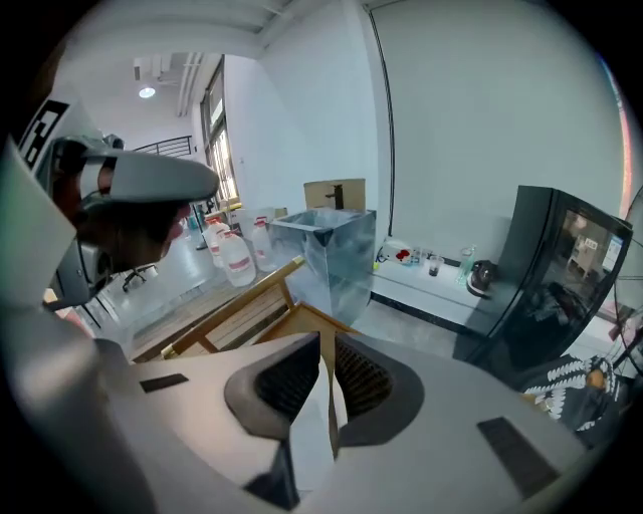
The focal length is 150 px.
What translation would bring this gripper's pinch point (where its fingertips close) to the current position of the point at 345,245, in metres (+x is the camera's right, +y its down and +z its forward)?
(0.110, -0.120, 0.642)

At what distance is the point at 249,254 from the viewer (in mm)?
1394

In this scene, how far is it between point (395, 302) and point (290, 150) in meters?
1.658

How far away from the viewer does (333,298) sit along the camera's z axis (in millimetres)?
800

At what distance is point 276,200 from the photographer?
5.521 feet

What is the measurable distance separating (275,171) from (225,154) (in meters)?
2.774

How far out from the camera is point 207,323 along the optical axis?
25.6 cm

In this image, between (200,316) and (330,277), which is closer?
(330,277)

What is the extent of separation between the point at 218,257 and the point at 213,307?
0.589 metres

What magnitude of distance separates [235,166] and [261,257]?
73.81 inches

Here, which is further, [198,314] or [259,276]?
[259,276]

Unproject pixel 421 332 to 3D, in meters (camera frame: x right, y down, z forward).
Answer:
(0.736, 0.563, 0.967)

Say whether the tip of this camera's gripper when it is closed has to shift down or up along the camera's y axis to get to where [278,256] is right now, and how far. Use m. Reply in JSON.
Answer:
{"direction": "up", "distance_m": 0.068}

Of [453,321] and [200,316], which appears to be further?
[200,316]

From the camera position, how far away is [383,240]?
1155 millimetres

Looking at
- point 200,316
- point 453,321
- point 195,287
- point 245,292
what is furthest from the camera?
point 195,287

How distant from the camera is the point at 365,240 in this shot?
0.909 meters

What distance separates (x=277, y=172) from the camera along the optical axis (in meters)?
1.463

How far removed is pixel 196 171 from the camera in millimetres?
79

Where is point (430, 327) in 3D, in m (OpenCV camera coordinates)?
(0.824, 0.537, 0.975)

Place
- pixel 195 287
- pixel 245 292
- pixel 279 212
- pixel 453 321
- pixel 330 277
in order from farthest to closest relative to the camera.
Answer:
pixel 279 212 > pixel 195 287 > pixel 453 321 > pixel 330 277 > pixel 245 292

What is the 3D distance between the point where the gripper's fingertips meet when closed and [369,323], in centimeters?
118.4

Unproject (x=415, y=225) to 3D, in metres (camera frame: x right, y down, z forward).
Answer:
(0.682, -0.252, 1.021)

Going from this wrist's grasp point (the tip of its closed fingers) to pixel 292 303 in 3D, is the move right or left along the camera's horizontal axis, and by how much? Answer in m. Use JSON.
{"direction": "left", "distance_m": 0.088}

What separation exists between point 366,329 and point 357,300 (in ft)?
0.845

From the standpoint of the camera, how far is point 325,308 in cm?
85.4

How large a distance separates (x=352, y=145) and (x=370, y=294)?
3.832 feet
